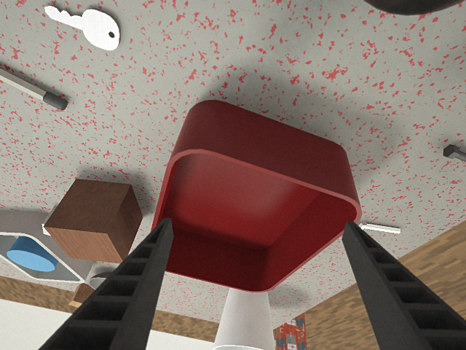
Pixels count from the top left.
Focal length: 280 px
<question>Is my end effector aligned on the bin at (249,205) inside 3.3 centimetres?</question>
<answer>No.</answer>
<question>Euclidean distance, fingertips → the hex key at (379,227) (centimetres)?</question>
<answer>Roughly 19 centimetres.</answer>
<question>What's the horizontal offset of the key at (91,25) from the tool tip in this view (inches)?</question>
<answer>Roughly 4 inches to the left for the key at (91,25).</answer>
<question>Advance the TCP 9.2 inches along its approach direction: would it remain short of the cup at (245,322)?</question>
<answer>No.</answer>
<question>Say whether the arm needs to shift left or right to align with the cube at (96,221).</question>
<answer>That's left.</answer>
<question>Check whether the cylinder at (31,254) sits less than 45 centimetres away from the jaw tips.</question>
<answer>Yes.</answer>
